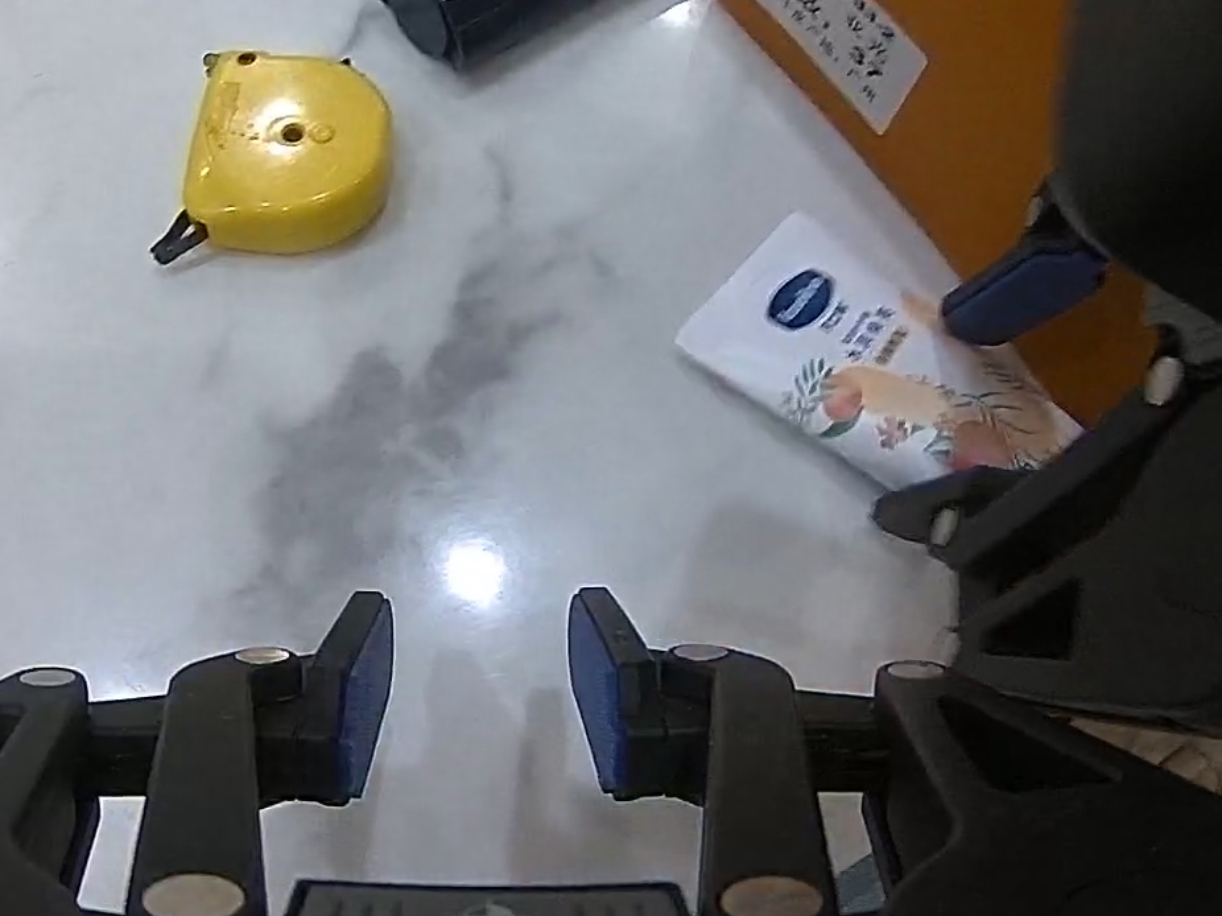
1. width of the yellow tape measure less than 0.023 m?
No
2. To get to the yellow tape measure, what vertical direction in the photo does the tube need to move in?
up
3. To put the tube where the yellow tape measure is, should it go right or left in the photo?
left
